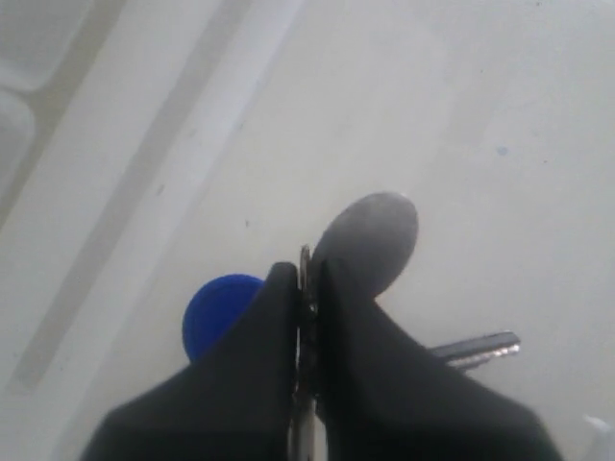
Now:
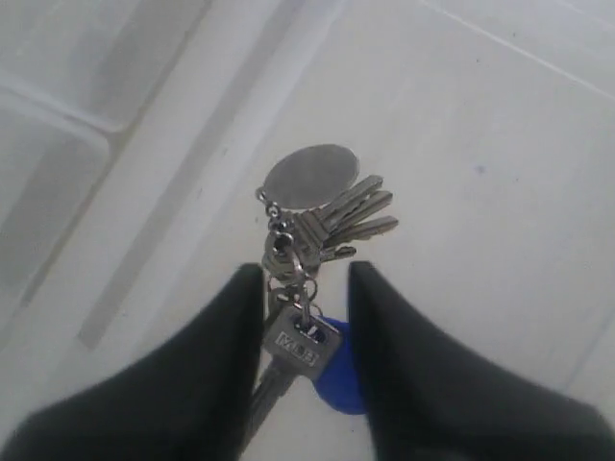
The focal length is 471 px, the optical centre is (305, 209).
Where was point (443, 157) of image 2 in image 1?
[455, 139]
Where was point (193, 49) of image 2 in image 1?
[144, 18]
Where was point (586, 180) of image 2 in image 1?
out of view
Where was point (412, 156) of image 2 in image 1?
[418, 138]
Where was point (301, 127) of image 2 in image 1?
[282, 108]
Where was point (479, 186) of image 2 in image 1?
[499, 172]
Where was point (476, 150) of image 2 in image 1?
[493, 129]
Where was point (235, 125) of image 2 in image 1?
[202, 108]
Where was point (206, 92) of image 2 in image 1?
[163, 70]
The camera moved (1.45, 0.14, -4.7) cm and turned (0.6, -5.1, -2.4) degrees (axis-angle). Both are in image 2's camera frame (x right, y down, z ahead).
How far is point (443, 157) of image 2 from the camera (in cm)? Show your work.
Same point in image 1: (455, 139)
Lens distortion: small
Without the rotation = (455, 139) rotated by (-0.6, 5.1, 2.4) degrees = (505, 149)
Shift in x = 505 - 443 = 62 px
Pixels from centre = 505 - 305 = 200 px
Depth = (focal length * move right - pixels from centre * move ahead) / shift = (471 * 1.45 - 200 * (-4.7)) / 62 = (682.95 - (-940)) / 62 = 1622.95 / 62 = 26.2 cm
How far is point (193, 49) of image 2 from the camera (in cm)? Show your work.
Same point in image 1: (144, 18)
Lens distortion: small
Without the rotation = (144, 18) rotated by (-0.6, 5.1, 2.4) degrees = (198, 23)
Shift in y = 23 - 49 = -26 px
Pixels from centre = 23 - 209 = -186 px
Depth = (focal length * move down - pixels from centre * move ahead) / shift = (471 * 0.14 - (-186) * (-4.7)) / (-26) = (65.94 - 874.2) / (-26) = -808.26 / (-26) = 31.1 cm
